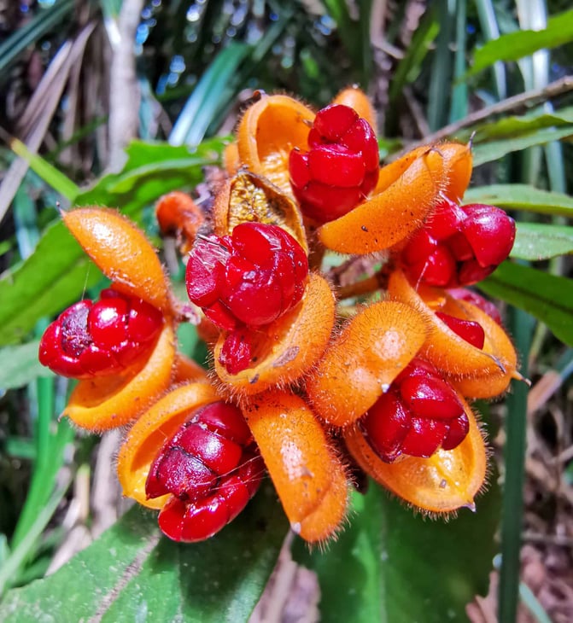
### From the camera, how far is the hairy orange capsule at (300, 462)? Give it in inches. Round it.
4 inches

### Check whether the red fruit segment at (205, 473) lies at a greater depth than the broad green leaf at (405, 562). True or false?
false

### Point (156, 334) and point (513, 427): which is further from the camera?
point (513, 427)

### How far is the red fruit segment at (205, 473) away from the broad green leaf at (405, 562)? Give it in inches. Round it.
2 inches

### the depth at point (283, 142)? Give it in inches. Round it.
5 inches

